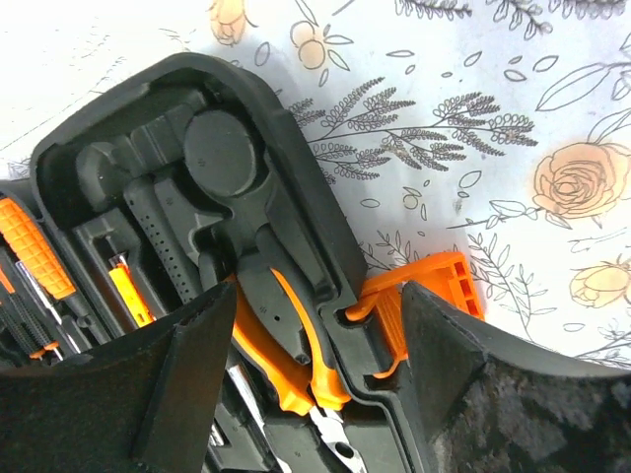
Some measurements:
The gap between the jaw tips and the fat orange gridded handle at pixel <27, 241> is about 17 cm.
